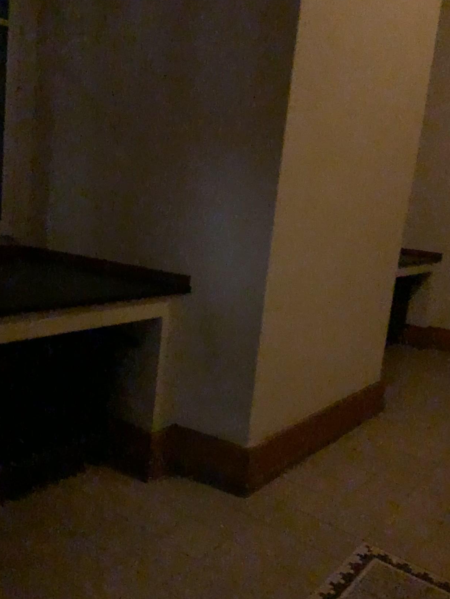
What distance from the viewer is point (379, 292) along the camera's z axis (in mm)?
3677

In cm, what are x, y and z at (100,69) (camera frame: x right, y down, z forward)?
(-60, -111, 281)

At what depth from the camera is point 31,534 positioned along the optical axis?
7.23 ft

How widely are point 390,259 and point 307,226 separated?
1.25m

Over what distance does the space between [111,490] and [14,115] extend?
6.20 ft

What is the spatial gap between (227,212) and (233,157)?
0.24 m

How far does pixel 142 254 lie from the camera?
9.28 feet

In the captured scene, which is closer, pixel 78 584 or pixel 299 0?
pixel 78 584

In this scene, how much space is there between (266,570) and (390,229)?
2.31 metres

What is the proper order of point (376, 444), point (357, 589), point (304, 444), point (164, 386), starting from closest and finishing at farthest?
point (357, 589) → point (164, 386) → point (304, 444) → point (376, 444)

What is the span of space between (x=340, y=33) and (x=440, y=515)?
2252 millimetres

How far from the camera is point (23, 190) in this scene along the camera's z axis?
308 cm

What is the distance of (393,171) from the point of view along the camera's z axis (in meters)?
3.58

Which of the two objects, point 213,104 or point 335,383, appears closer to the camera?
point 213,104

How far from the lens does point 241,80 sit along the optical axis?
2.49 m

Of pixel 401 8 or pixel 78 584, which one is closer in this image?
pixel 78 584

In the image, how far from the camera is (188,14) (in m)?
2.56

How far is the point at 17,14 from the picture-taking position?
2857 mm

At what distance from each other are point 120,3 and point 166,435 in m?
2.04

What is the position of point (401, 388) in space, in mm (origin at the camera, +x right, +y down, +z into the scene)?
(1333, 676, 4441)

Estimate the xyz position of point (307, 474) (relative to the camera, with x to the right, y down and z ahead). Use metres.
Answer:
(0.41, 0.87, 2.93)

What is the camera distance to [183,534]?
7.61 ft

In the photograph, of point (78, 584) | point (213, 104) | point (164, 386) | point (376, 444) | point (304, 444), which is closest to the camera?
point (78, 584)
